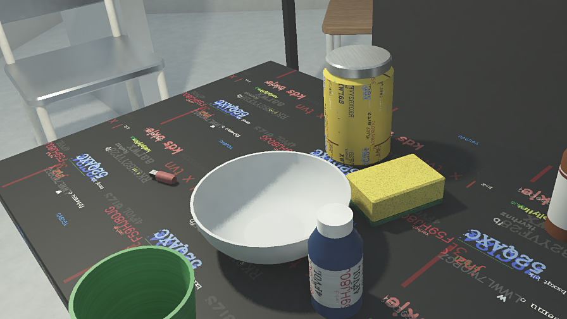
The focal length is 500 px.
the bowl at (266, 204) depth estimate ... 23.0 in
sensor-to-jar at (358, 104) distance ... 23.5 in
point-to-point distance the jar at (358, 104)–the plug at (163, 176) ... 10.3 in
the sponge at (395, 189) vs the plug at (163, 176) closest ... The sponge
